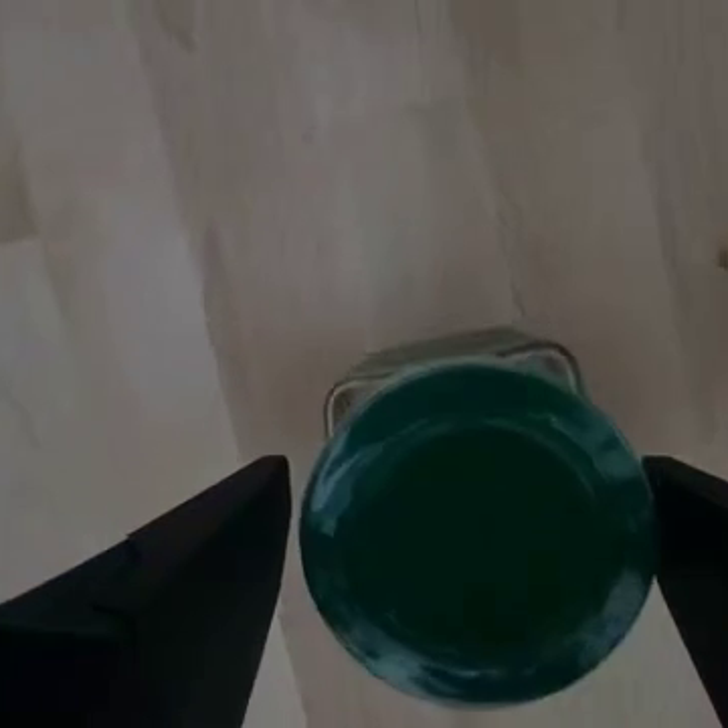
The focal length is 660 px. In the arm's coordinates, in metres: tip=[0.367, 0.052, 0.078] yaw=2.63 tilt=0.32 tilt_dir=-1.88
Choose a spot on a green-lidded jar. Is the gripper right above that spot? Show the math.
Green-lidded jar: pixel (476, 518)
Going straight down, the gripper lands at: (467, 479)
Offset right in the picture ≈ 0.000 m
Offset up in the picture ≈ 0.001 m
Picture right, in the arm's axes = (cos(yaw), sin(yaw)) = (cos(2.63), sin(2.63)) = (-0.872, 0.490)
Picture up, in the arm's axes = (-sin(yaw), cos(yaw)) = (-0.490, -0.872)
Move = offset right × picture right + offset up × picture up = 0.000 × (-0.872, 0.490) + 0.001 × (-0.490, -0.872) = (0.000, -0.001) m
Goal = tip + move = (0.367, 0.052) + (0.000, -0.001) = (0.367, 0.051) m
Distance to move = √(0.000² + (-0.001)²) = 0.001 m
Lined up (within 0.02 m)? 0.001 < 0.02, so yes
